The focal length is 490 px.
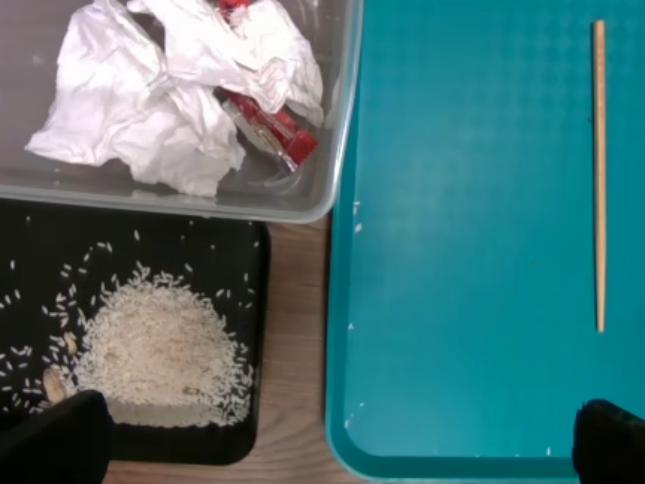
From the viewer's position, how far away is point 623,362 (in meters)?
0.388

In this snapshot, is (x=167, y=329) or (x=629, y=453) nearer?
(x=629, y=453)

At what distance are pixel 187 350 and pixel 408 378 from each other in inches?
6.90

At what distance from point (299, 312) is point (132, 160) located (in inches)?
6.48

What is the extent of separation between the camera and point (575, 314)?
0.384m

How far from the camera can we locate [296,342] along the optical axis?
0.383 metres

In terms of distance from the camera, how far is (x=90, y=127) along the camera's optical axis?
34.6 centimetres

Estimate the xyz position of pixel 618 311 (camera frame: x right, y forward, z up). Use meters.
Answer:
(0.243, 0.384, -0.057)

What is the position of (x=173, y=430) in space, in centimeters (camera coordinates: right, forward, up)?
(-11.6, 38.5, -14.9)

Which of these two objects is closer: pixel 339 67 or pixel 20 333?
pixel 339 67

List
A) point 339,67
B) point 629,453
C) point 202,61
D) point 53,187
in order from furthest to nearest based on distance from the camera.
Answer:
point 53,187 > point 202,61 > point 339,67 > point 629,453

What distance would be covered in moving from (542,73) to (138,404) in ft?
1.323

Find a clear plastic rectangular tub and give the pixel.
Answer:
(336, 111)

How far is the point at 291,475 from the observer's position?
39.4 centimetres

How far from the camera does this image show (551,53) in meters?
0.361

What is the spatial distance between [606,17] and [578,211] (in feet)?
0.489

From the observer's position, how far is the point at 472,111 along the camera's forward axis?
1.197ft

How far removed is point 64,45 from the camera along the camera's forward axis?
34.3cm
